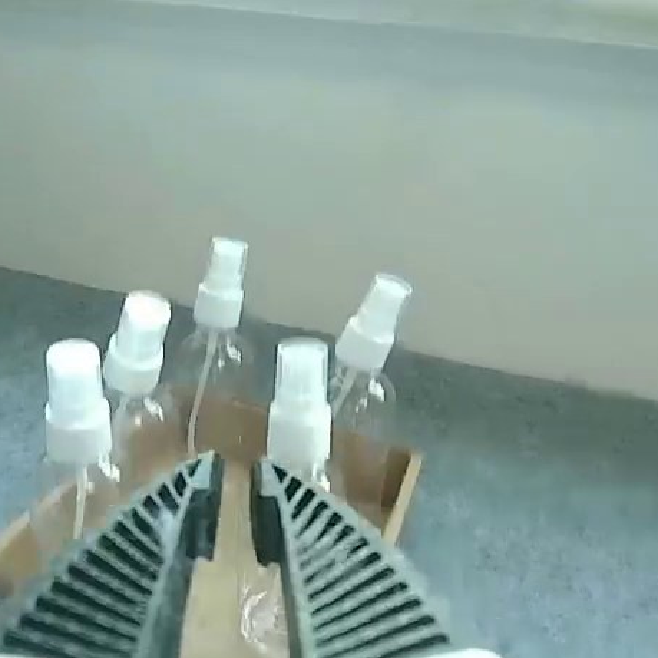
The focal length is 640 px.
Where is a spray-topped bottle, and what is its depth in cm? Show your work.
Pixel: (211, 369)
Endpoints: (179, 346), (248, 346)
Size in the image = 248 - 179 = 69 px
Actual size ≈ 3.5 cm
Depth = focal length × actual size / size in the image = 640 × 3.5 / 69 = 32.5 cm
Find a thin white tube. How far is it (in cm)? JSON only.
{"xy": [211, 340], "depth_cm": 31.2}
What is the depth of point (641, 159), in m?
0.405
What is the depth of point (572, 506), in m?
0.365
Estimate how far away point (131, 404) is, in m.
0.263
